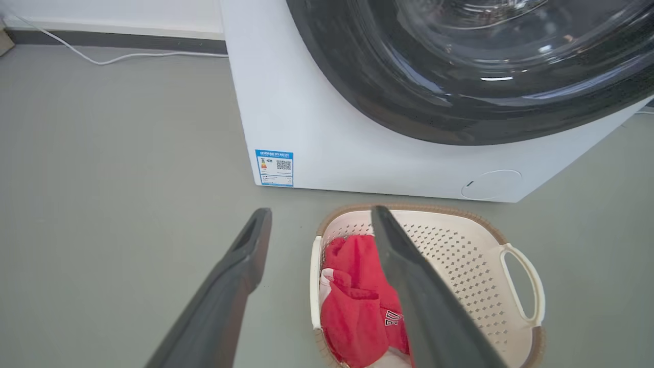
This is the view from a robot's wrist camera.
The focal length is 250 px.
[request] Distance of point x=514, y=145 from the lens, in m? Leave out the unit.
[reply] 0.40
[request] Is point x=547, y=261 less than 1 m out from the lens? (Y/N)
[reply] Y
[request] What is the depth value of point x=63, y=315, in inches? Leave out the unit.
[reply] 15
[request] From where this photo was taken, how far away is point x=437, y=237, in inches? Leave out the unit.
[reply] 17
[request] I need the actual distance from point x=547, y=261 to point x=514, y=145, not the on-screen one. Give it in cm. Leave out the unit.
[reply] 30
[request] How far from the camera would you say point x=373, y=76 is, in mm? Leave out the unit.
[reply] 289
